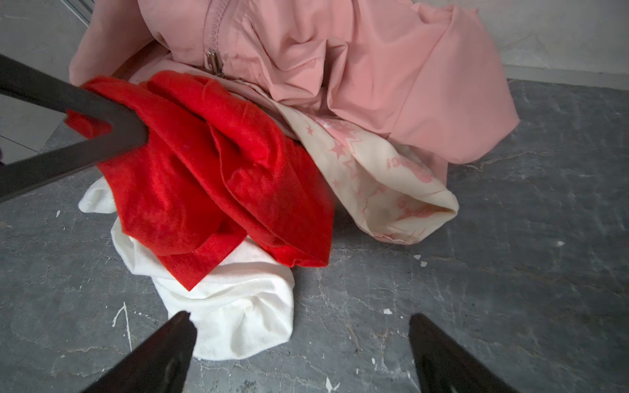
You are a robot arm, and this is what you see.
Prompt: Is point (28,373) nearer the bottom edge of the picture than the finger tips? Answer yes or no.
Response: Yes.

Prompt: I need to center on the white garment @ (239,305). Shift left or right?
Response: It's left for the white garment @ (239,305).

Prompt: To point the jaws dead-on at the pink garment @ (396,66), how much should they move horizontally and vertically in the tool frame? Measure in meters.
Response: Move 0.081 meters to the right and 0.096 meters up.

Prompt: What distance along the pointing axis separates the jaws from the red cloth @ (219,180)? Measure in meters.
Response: 0.058 meters or so.

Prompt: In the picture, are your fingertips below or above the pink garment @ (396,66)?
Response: In the picture, the fingertips are below the pink garment @ (396,66).

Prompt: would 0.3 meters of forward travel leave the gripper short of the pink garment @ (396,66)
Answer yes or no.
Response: No.

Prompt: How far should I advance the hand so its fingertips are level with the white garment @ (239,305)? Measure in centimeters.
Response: 8.0 centimeters from the fingertips.

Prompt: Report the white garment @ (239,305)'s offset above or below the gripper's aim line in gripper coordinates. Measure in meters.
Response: You'd move 0.091 meters down.

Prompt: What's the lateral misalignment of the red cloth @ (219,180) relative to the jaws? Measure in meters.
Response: Maybe 0.046 meters to the left.

